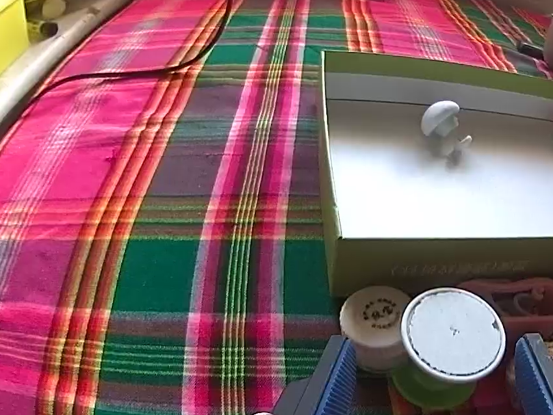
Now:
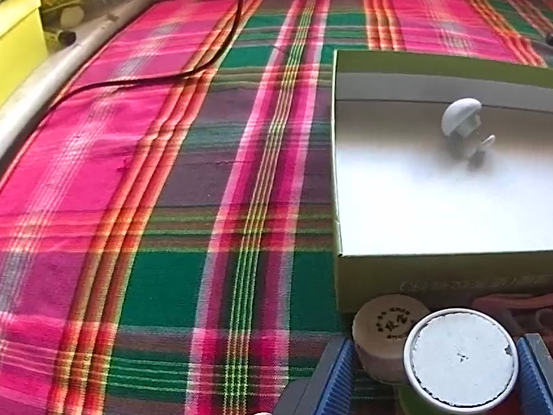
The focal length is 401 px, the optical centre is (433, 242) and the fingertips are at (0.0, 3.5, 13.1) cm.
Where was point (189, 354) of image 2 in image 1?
[184, 338]
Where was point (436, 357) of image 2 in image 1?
[431, 331]
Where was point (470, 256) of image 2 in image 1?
[457, 241]
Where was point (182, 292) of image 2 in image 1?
[175, 278]
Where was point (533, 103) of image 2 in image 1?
[506, 107]
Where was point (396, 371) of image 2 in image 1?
[385, 359]
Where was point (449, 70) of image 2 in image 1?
[428, 74]
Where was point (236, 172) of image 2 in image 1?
[225, 164]
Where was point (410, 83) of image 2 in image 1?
[392, 85]
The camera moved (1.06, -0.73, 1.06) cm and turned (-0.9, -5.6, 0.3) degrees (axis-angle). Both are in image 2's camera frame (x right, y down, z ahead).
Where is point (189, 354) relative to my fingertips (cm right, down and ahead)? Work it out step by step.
Same point in image 1: (184, 338)
Lens distortion: large, but it has little effect on this depth
Without the rotation = (184, 338) rotated by (0.9, 5.6, -0.3) degrees = (237, 328)
Shift in x = 237 - 189 = 48 px
Pixels from centre = 237 - 433 = -196 px
Depth = (focal length * move right - pixels from centre * move ahead) / shift = (401 * 1.06 - (-196) * 1.06) / 48 = (425.06 - (-207.76)) / 48 = 632.82 / 48 = 13.2 cm
Right of the camera ≈ -9.6 cm
Down from the camera ≈ 4.4 cm
Offset = (right, down, depth) - fingertips = (-9.6, 4.4, 13.2) - (0.0, 3.5, 13.1) = (-9.6, 0.9, 0.1) cm
Between the fingers? no
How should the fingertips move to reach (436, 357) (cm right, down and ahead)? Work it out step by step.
Same point in image 1: (431, 331)
Lens distortion: small
Without the rotation = (431, 331) rotated by (0.9, 5.6, -0.3) degrees = (471, 325)
Shift in x = 471 - 436 = 35 px
Pixels from centre = 471 - 433 = 38 px
Depth = (focal length * move right - pixels from centre * move ahead) / shift = (401 * 1.06 - 38 * 1.06) / 35 = (425.06 - 40.28) / 35 = 384.78 / 35 = 11.0 cm
Right of the camera = (x - centre x) * depth / focal length = (436 - 433) * 11.0 / 401 = 0.1 cm
Down from the camera = (y - centre y) * depth / focal length = (357 - 242) * 11.0 / 401 = 3.2 cm
Offset = (right, down, depth) - fingertips = (0.1, 3.2, 11.0) - (0.0, 3.5, 13.1) = (0.1, -0.3, -2.1) cm
Between the fingers? yes
